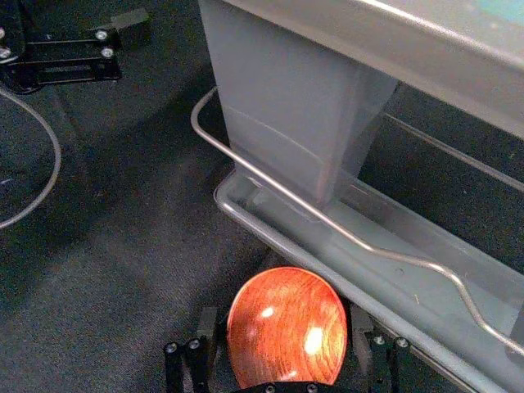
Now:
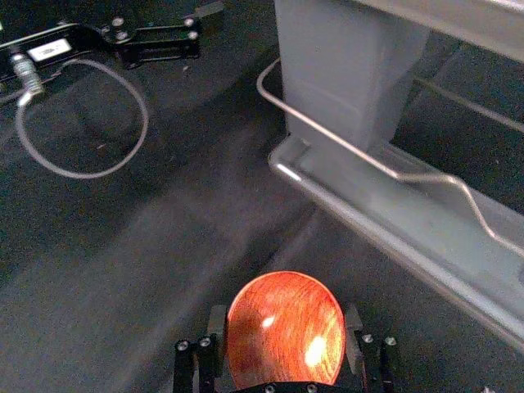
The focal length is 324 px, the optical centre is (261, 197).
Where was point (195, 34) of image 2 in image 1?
[110, 52]
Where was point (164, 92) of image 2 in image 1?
[86, 111]
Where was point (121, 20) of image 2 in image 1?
[2, 32]
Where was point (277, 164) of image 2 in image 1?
[224, 204]
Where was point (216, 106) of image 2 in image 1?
[151, 129]
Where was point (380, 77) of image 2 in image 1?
[346, 127]
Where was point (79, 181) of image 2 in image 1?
out of view
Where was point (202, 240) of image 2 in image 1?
[137, 301]
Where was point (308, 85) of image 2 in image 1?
[255, 126]
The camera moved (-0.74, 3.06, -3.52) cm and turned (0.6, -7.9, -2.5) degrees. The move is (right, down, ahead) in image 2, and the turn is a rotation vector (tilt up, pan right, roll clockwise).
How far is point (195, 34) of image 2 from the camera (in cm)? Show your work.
Match in image 1: (110, 52)
Lens distortion: small
Corrected for the turn = (110, 52) rotated by (-0.6, 7.9, 2.5) degrees = (168, 58)
Shift in x = 168 - 195 = -27 px
Pixels from centre = 168 - 261 = -93 px
Depth = (focal length * move right - pixels from centre * move ahead) / shift = (324 * (-0.74) - (-93) * (-3.52)) / (-27) = (-239.76 - 327.36) / (-27) = -567.12 / (-27) = 21.0 cm
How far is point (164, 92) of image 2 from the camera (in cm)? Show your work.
Match in image 1: (86, 111)
Lens distortion: small
Corrected for the turn = (86, 111) rotated by (-0.6, 7.9, 2.5) degrees = (144, 114)
Shift in y = 114 - 92 = 22 px
Pixels from centre = 114 - 197 = -83 px
Depth = (focal length * move down - pixels from centre * move ahead) / shift = (324 * 3.06 - (-83) * (-3.52)) / 22 = (991.44 - 292.16) / 22 = 699.28 / 22 = 31.8 cm
